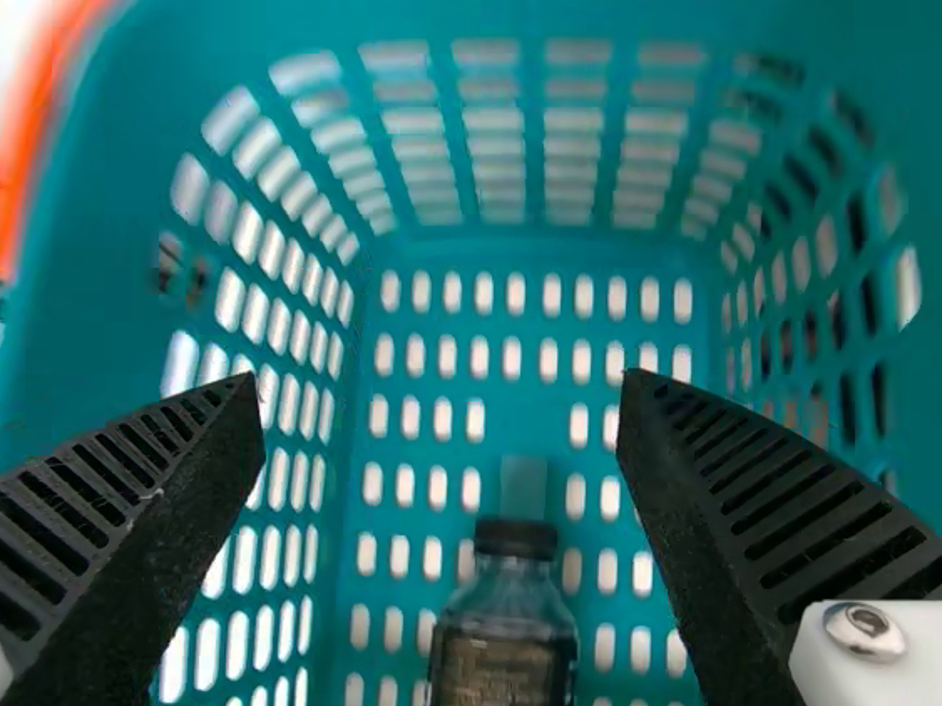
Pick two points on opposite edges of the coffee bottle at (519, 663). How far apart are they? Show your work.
True size ≈ 6.1 cm
Edges: (431, 657), (575, 668)
Size in the image = √((575 - 431)² + (668 - 657)²) = 144 px
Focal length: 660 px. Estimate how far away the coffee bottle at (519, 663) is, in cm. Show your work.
Distance from the camera = focal length · true size / size in the image = 660 · 6.1 / 144 = 28.0 cm
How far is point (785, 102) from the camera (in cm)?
23.9
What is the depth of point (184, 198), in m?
0.224
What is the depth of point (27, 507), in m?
0.088
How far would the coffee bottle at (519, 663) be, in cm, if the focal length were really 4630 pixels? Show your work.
Distance from the camera = focal length · true size / size in the image = 4630 · 6.1 / 144 = 196.1 cm
